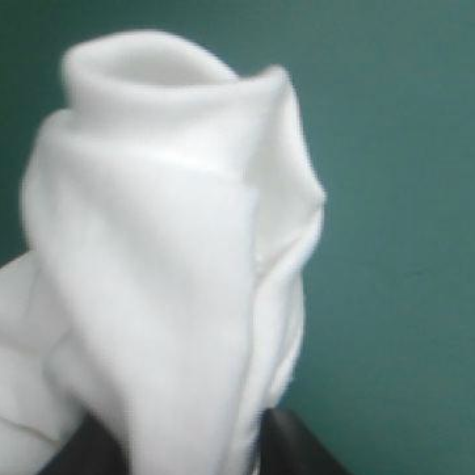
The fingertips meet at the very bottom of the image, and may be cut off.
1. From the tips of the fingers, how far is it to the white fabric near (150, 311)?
about 3.3 centimeters
